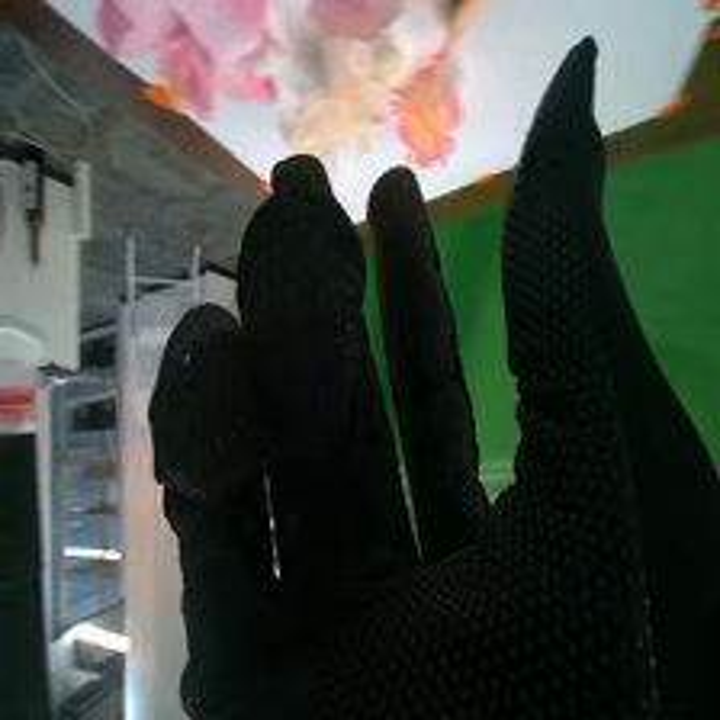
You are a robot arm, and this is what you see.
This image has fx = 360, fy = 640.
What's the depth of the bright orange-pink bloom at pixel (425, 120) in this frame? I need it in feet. roughly 0.8 ft
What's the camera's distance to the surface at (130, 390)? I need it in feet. roughly 9.7 ft
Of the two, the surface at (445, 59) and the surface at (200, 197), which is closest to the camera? the surface at (445, 59)
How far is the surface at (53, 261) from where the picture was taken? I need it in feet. roughly 5.6 ft
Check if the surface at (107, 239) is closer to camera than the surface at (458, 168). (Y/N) N
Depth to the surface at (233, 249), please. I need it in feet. roughly 8.5 ft
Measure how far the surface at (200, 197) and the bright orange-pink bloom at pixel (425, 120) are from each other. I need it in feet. roughly 6.9 ft
